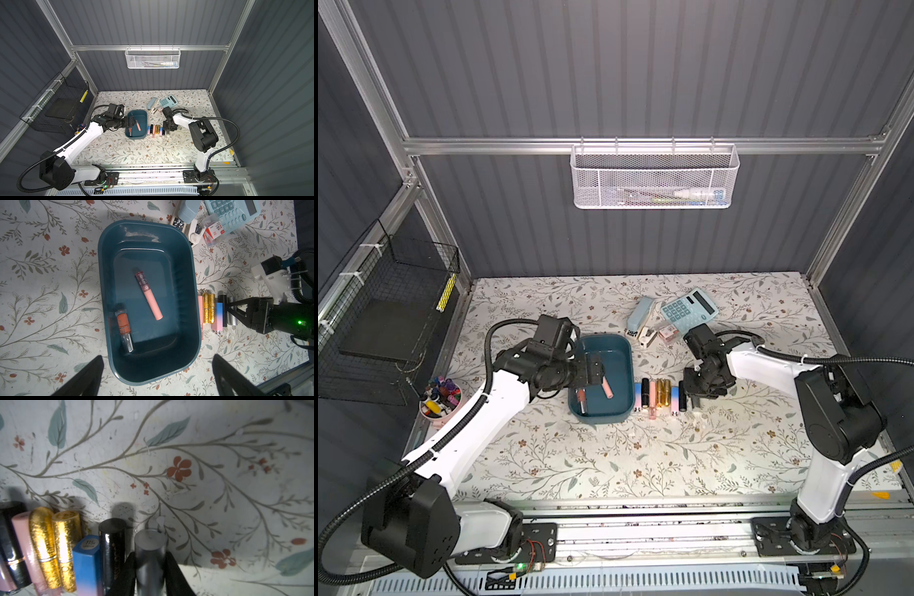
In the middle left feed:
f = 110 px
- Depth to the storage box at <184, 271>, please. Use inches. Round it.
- ~9 inches.
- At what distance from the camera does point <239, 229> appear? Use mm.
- ~354 millimetres.
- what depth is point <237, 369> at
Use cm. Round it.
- ~33 centimetres.
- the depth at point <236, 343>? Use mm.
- ~331 millimetres.
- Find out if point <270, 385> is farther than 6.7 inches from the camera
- Yes.
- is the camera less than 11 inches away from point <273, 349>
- No.
